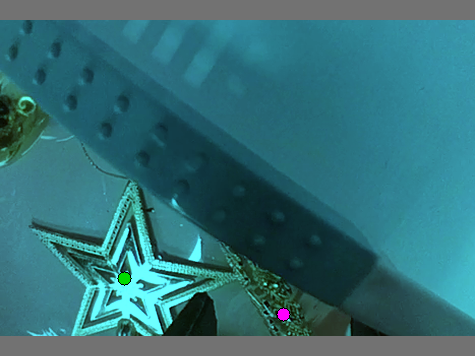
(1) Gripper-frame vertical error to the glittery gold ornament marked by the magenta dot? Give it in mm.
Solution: Down 37 mm.
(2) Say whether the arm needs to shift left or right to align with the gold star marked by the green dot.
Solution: Left.
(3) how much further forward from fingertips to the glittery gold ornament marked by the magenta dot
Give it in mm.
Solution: 23 mm.
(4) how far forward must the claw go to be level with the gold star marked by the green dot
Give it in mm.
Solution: 26 mm.
